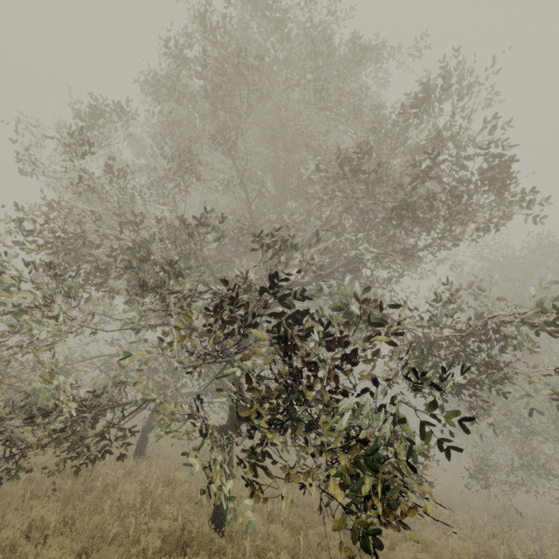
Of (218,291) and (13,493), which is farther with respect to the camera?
(13,493)

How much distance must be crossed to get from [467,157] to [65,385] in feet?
28.2

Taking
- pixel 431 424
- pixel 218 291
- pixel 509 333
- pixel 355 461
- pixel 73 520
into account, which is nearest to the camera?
pixel 355 461

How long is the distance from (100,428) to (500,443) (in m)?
22.7

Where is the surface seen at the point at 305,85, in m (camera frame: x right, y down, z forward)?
(0.74, -5.60, 8.05)

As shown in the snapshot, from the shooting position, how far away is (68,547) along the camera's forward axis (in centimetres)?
488

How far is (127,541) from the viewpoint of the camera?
560cm

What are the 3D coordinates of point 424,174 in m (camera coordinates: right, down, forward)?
(2.79, -2.03, 5.39)

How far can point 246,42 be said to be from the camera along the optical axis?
8.30 meters

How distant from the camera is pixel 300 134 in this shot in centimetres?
921

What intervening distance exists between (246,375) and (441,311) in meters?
3.44

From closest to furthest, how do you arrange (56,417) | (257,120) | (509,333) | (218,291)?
(218,291)
(509,333)
(56,417)
(257,120)

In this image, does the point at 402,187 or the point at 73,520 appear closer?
the point at 402,187

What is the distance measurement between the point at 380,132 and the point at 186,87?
5.28m

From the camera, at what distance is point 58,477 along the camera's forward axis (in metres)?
8.10

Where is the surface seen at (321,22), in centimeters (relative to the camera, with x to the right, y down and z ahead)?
(99, -600, 652)

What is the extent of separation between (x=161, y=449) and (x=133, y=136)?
47.1 ft

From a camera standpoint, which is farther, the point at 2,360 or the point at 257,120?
the point at 257,120

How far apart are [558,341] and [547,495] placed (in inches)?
501

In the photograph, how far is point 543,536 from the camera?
31.8ft

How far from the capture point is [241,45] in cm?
681

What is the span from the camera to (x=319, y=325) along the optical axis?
143 inches

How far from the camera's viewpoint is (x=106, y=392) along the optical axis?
7.78 metres
